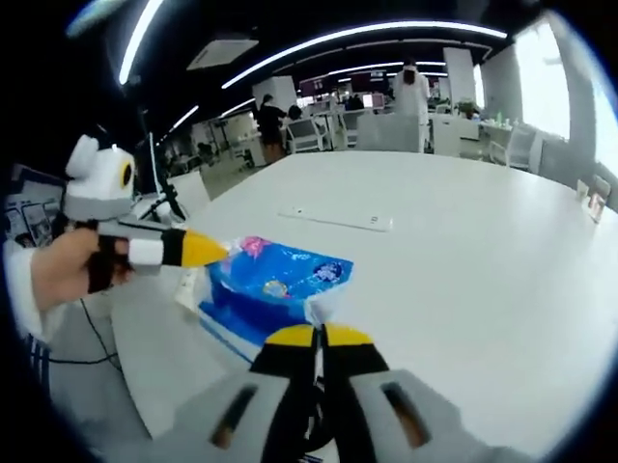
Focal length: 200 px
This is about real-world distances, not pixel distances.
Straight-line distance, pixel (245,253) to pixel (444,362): 260 mm.
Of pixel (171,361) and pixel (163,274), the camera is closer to pixel (171,361).
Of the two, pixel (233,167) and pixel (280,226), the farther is pixel (233,167).
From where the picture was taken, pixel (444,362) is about 170 mm away.
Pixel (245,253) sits 191 mm from the camera.
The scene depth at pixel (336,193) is 580 mm.
